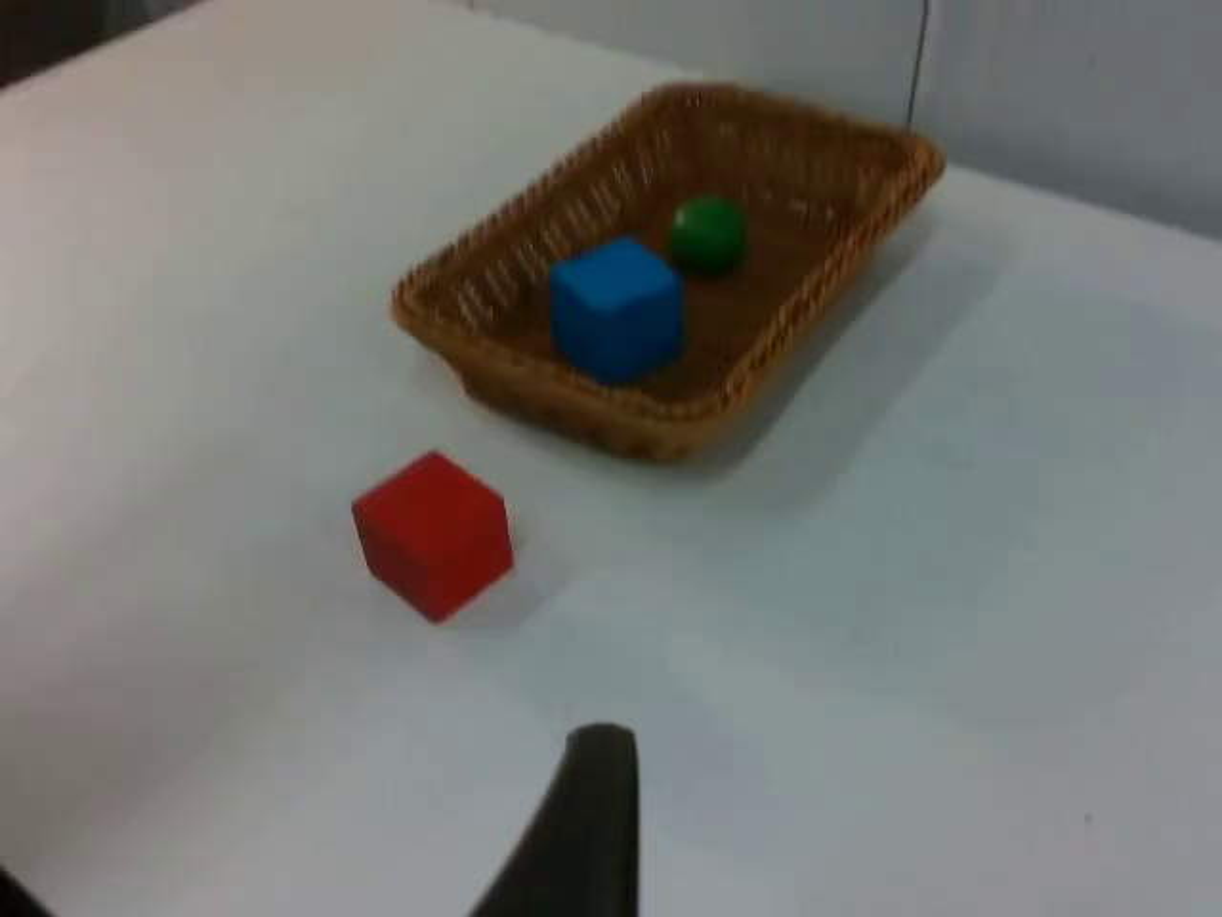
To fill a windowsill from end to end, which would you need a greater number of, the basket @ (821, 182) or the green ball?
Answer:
the green ball
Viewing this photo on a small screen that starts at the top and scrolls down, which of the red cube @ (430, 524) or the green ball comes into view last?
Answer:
the red cube
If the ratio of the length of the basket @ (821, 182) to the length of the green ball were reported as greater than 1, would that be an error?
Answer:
no
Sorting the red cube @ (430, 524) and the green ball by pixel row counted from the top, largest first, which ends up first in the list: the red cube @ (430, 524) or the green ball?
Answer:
the red cube
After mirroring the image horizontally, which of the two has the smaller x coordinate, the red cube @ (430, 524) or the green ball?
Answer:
the green ball
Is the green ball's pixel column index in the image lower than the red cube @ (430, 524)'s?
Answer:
no
